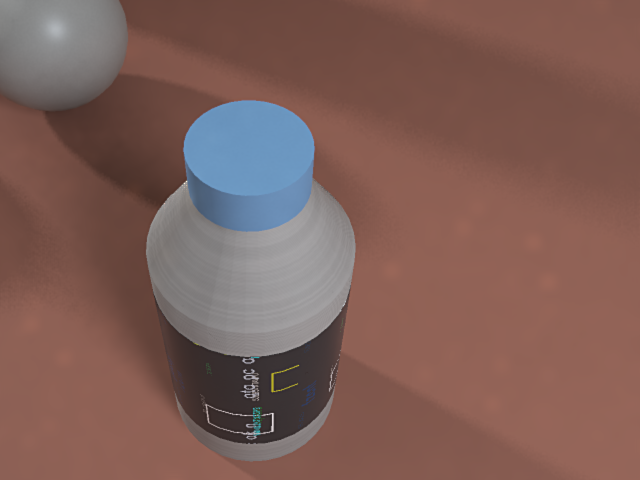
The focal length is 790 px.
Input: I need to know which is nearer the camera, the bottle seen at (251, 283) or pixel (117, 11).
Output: the bottle seen at (251, 283)
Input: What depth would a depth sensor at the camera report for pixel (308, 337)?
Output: 0.206 metres
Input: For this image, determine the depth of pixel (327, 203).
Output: 0.203 metres
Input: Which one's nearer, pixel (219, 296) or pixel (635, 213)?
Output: pixel (219, 296)
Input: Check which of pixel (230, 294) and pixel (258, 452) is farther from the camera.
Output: pixel (258, 452)
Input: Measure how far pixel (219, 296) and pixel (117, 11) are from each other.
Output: 0.185 metres
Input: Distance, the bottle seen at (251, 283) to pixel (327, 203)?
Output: 0.031 metres
